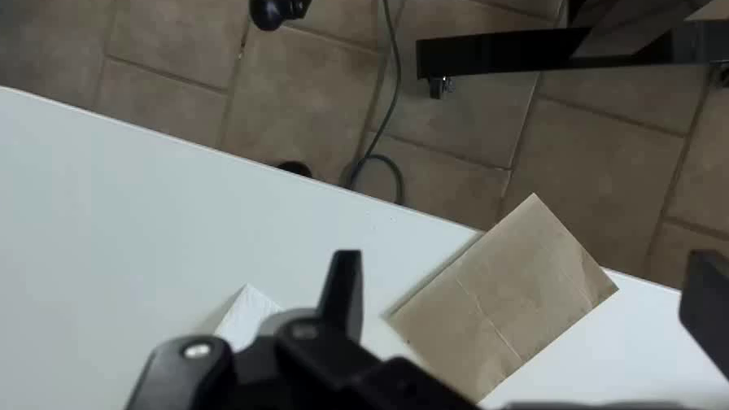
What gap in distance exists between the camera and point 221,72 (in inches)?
56.48

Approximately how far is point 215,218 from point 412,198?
86.6 cm

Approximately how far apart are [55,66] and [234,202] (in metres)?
1.21

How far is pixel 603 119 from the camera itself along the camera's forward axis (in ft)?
4.29

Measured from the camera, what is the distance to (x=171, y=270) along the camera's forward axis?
22.08 inches

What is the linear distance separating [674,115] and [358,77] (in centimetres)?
70.9

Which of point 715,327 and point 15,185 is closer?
point 715,327

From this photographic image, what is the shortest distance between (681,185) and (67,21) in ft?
4.91

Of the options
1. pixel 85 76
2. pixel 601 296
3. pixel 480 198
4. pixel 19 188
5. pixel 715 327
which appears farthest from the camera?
pixel 85 76

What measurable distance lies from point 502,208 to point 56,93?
44.27 inches

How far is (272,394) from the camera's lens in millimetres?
114

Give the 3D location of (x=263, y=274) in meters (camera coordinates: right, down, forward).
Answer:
(-0.092, 0.064, 0.552)

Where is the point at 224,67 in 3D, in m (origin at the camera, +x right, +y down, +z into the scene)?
(-0.326, -0.323, 1.432)

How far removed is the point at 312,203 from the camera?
54.5 cm

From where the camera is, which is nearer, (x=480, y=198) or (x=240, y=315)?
(x=240, y=315)

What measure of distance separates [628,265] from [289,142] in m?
0.83

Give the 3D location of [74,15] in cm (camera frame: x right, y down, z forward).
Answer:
(-69.8, -46.0, 150.0)

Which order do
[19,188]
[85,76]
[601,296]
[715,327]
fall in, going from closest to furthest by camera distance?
[715,327] < [601,296] < [19,188] < [85,76]

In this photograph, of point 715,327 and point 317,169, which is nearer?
point 715,327

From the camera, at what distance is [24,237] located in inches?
22.97

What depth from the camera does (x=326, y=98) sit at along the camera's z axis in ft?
4.55

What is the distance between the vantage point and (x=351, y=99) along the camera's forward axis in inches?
54.14

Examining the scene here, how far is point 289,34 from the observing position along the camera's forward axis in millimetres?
1391
